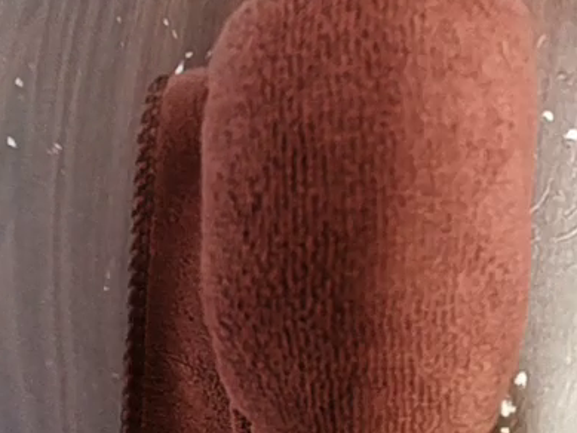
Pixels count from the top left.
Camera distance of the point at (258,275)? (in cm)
Roughly 8 centimeters.
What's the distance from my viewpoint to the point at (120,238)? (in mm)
Looks like 143 millimeters.
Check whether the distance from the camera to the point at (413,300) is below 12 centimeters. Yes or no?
Yes.
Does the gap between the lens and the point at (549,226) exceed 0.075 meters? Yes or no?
Yes.
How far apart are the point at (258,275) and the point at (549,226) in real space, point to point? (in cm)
About 7 centimeters.
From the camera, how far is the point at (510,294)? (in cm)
Around 7 centimeters.
